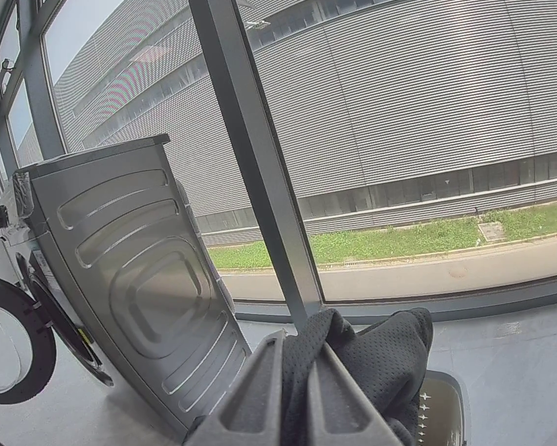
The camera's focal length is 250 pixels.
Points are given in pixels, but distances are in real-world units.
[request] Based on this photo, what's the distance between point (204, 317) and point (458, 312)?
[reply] approx. 815 millimetres
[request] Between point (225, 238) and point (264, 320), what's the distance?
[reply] approx. 400 millimetres
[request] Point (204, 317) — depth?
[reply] approx. 699 millimetres
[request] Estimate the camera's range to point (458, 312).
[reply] approx. 724 millimetres
